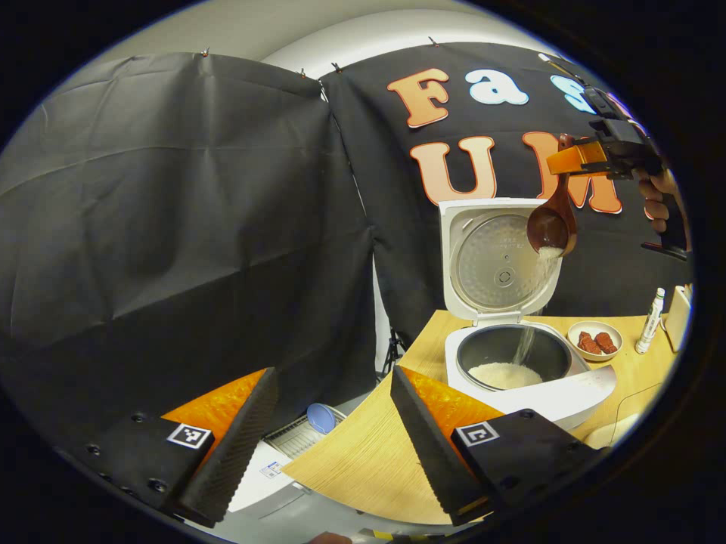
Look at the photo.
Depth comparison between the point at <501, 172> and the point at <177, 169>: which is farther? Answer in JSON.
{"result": "point at <501, 172>"}
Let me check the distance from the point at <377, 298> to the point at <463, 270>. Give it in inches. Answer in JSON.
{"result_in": 33.3}
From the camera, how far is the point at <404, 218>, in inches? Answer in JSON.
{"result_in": 41.0}
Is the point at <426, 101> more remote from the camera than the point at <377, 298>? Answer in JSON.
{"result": false}
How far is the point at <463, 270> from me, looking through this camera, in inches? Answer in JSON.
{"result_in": 16.5}
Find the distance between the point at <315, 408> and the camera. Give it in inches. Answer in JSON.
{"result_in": 41.3}
